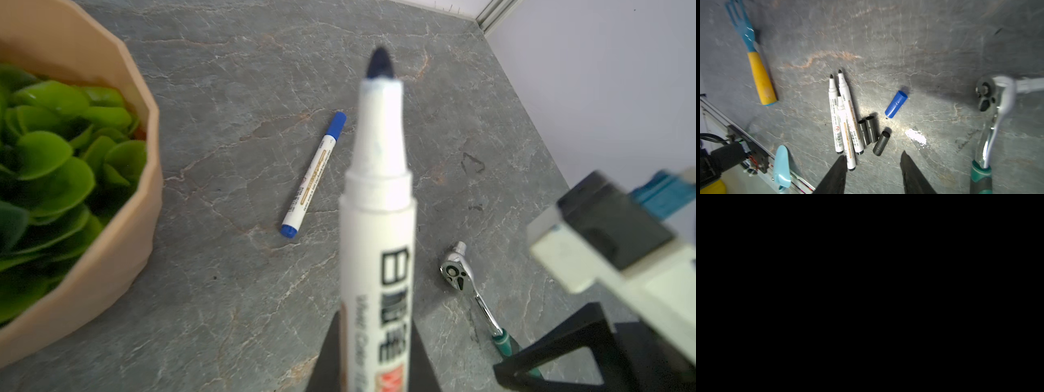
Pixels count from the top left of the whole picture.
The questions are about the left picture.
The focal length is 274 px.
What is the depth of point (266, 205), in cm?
23.3
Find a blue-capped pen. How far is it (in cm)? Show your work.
Location: (313, 176)
Endpoints: (285, 237), (340, 111)
Size in pixels = sqrt((340 - 285)^2 + (237 - 111)^2) = 137 px
True size: about 13.7 cm
Depth = focal length * true size / size in pixels = 274 * 13.7 / 137 = 27.4 cm
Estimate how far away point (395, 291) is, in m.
0.047
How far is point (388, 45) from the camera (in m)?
0.407
